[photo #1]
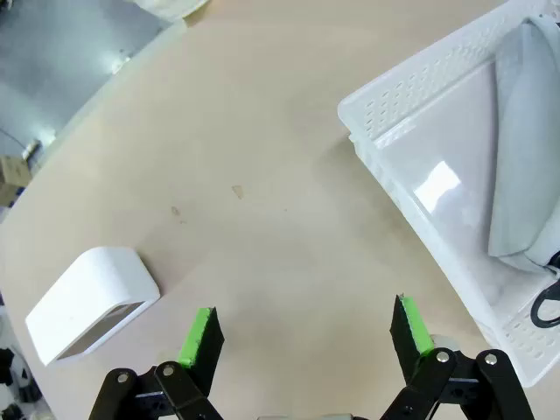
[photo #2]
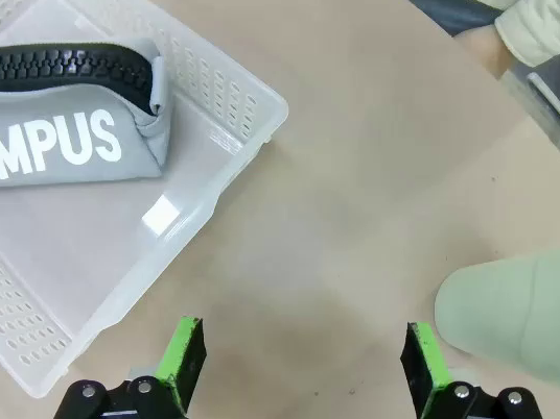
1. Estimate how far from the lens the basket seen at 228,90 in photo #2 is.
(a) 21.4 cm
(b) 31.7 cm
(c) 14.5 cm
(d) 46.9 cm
a
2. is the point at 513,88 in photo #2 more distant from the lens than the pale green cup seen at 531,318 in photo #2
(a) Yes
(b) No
a
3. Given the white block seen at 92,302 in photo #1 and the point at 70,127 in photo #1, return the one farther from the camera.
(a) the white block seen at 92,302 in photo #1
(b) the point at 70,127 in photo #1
b
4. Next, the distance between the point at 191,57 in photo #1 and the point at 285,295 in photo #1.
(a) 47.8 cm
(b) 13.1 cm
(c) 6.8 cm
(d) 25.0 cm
d
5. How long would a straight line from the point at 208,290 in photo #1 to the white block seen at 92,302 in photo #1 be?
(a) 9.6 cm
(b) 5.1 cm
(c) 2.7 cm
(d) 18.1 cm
a
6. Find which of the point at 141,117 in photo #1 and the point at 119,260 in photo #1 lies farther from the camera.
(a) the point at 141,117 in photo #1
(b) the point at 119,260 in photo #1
a
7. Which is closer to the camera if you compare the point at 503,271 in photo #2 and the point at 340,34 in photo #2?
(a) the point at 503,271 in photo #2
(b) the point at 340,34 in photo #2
a
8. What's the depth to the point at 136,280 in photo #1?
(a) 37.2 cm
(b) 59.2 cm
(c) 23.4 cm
c
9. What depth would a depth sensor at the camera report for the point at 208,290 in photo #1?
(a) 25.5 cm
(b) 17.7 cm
a
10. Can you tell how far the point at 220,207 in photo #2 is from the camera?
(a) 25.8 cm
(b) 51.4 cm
a
